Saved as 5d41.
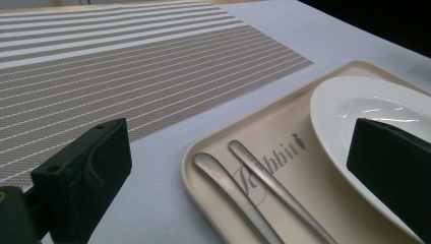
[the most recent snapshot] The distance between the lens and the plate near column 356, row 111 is 25 centimetres.
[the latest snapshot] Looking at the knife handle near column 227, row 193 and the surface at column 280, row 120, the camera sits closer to the knife handle near column 227, row 193.
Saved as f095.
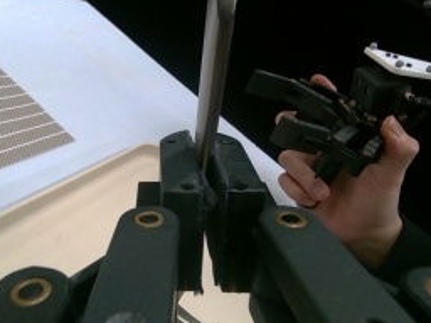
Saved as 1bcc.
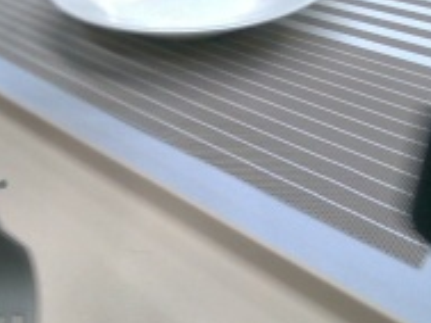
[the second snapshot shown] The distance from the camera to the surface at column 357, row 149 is 32 centimetres.
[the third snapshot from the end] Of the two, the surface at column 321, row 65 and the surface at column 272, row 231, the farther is the surface at column 321, row 65.
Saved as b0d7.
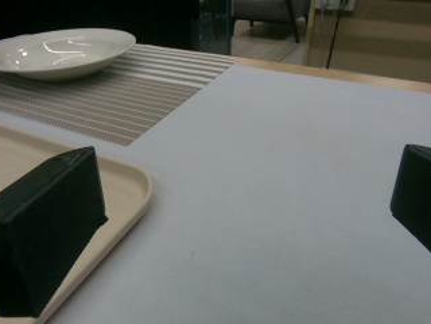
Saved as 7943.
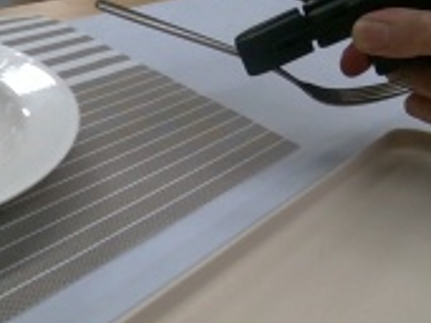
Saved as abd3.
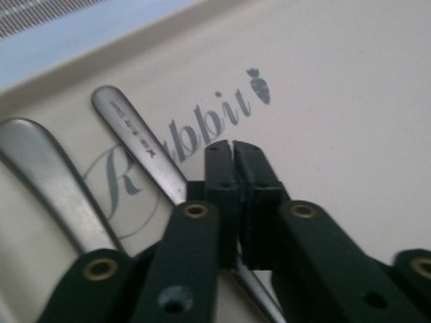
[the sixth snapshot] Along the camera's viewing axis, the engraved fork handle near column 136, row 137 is 11 centimetres out.
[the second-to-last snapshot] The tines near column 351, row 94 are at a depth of 46 centimetres.
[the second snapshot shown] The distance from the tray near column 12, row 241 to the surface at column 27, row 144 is 10 centimetres.
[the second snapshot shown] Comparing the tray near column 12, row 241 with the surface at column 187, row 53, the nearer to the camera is the tray near column 12, row 241.
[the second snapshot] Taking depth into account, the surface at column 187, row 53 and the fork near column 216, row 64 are 106 centimetres apart.
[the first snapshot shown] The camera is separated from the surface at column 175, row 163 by 18 centimetres.
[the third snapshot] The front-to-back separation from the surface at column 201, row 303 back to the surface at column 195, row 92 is 11 centimetres.
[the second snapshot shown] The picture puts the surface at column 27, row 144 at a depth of 26 centimetres.
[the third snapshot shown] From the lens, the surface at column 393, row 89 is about 31 centimetres away.
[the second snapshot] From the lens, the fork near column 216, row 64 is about 8 centimetres away.
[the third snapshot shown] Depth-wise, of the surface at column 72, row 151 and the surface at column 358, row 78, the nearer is the surface at column 72, row 151.
